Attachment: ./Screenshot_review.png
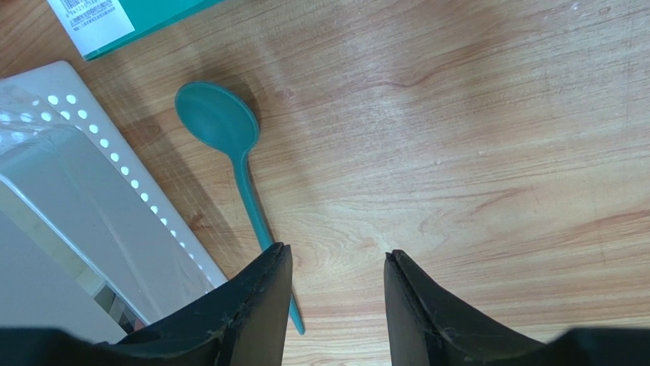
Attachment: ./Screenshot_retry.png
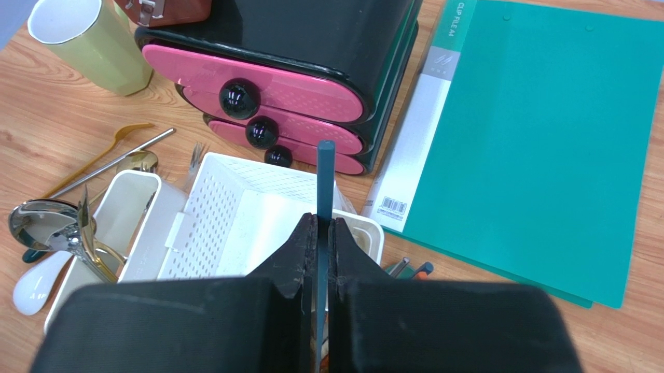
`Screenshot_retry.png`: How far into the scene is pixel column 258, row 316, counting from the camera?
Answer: Maybe 0.038 meters.
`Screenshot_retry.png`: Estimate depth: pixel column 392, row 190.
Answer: Estimated at 0.354 meters.
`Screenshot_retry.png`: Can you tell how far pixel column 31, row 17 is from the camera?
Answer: The depth is 0.360 meters.
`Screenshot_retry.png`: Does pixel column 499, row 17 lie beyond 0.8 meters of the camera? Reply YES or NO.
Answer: NO
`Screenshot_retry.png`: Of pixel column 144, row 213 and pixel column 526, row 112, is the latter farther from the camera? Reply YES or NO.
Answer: YES
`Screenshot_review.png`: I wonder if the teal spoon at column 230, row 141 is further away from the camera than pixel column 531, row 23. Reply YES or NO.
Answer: YES
